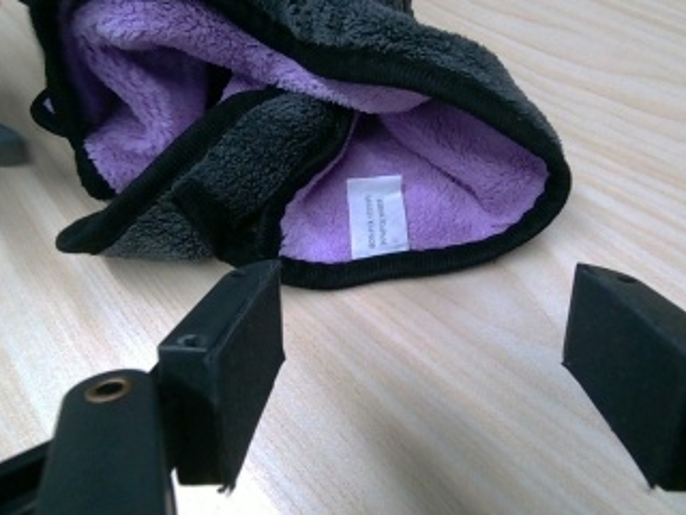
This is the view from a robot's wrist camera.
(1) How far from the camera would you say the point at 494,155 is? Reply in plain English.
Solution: The depth of the point at 494,155 is 15.5 centimetres.
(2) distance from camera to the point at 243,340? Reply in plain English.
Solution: The distance from the camera to the point at 243,340 is 7.8 centimetres.
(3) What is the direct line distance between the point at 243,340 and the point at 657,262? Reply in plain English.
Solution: Measured in 3D, the distance from the point at 243,340 to the point at 657,262 is 14.2 centimetres.
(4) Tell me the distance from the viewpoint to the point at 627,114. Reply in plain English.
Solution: Relative to the camera, the point at 627,114 sits at a depth of 18.4 centimetres.
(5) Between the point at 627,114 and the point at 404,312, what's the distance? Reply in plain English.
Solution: Between the point at 627,114 and the point at 404,312, the distance is 12.8 centimetres.
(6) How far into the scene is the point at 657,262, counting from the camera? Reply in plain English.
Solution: Measured from the camera, the point at 657,262 is 14.9 centimetres away.
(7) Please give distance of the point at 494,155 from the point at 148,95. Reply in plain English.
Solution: The distance from the point at 494,155 to the point at 148,95 is 12.2 centimetres.
